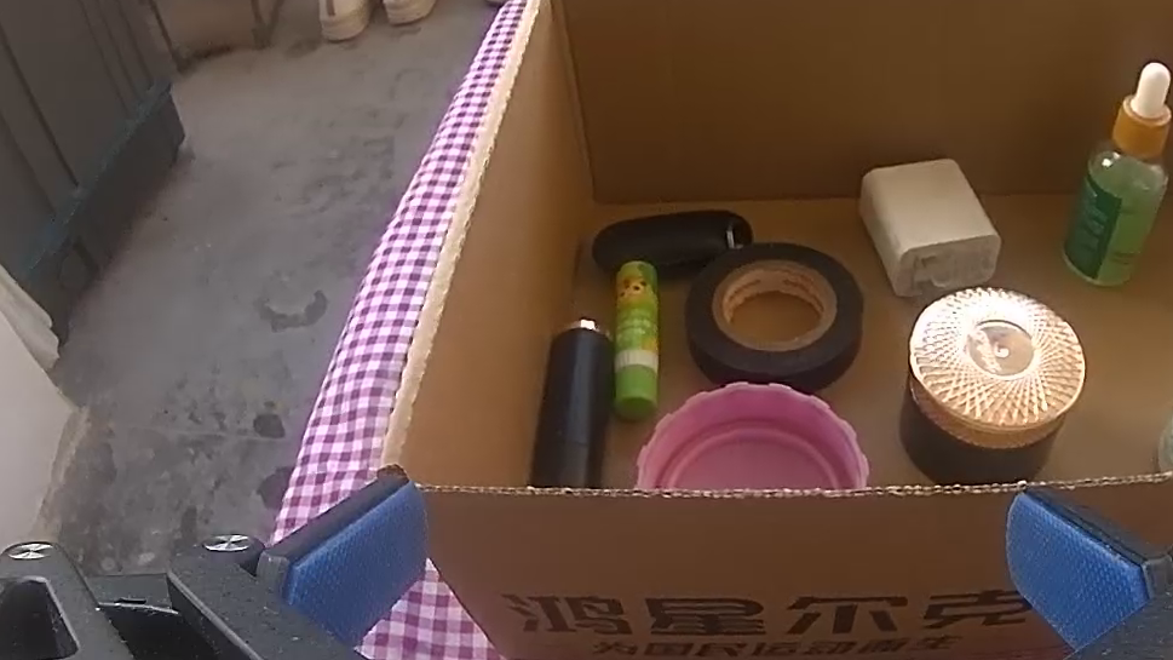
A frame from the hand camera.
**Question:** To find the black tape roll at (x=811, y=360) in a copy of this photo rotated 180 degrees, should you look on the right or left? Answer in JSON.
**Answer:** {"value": "left"}

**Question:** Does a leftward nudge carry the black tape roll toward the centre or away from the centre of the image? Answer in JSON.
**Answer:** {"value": "toward the centre"}

